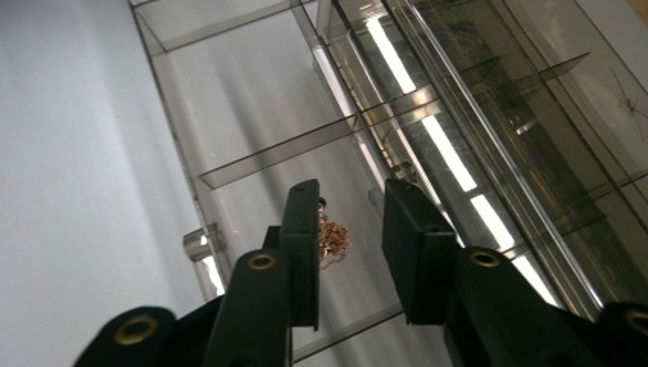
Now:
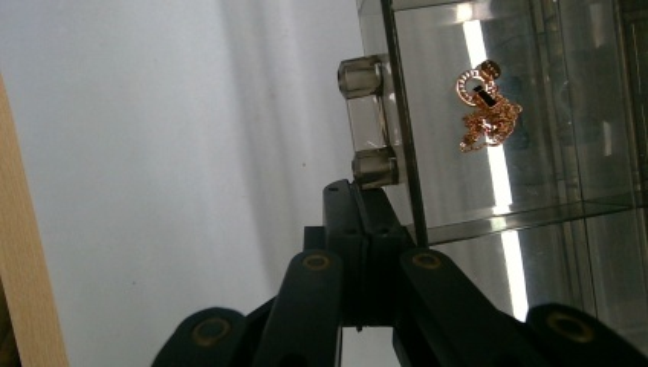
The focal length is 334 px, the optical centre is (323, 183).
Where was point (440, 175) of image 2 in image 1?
[355, 280]
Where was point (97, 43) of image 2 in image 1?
[39, 244]
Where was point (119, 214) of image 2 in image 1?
out of view
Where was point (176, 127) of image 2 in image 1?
[110, 298]
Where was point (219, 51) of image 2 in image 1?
[142, 224]
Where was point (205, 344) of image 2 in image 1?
on the gripper
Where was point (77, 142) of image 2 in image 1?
[19, 336]
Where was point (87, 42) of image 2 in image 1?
[32, 245]
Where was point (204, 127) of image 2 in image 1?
[134, 292]
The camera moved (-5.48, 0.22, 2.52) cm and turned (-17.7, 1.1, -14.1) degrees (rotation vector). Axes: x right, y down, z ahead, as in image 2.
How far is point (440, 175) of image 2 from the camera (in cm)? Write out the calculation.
Same point in image 1: (355, 280)
Lens distortion: small
With the camera's turn undone = (355, 280) rotated by (17.7, -1.1, 14.1) degrees = (336, 179)
Shift in x = 336 − 440 = -104 px
Pixels from centre = 336 − 323 = 13 px
Depth = (focal length × move right − pixels from centre × move ahead) / shift = (334 × (-5.48) − 13 × 2.52) / (-104) = (-1830.32 − 32.76) / (-104) = -1863.08 / (-104) = 17.9 cm
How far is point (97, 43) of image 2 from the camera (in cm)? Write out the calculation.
Same point in image 1: (39, 244)
Lens distortion: small
With the camera's turn undone = (39, 244) rotated by (17.7, -1.1, 14.1) degrees = (27, 66)
Shift in x = 27 − 97 = -70 px
Pixels from centre = 27 − 323 = -296 px
Depth = (focal length × move right − pixels from centre × move ahead) / shift = (334 × (-5.48) − (-296) × 2.52) / (-70) = (-1830.32 − (-745.92)) / (-70) = -1084.4 / (-70) = 15.5 cm
